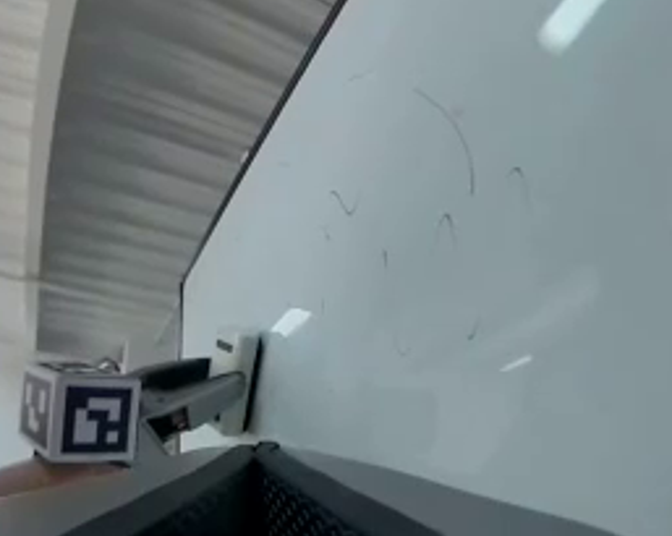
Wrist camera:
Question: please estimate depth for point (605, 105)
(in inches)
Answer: About 6.4 inches

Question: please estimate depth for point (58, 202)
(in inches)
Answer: About 80.1 inches

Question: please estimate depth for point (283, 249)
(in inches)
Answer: About 16.6 inches

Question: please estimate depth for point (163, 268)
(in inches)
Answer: About 110.9 inches

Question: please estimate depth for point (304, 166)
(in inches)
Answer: About 16.4 inches

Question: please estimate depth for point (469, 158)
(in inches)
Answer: About 9.1 inches

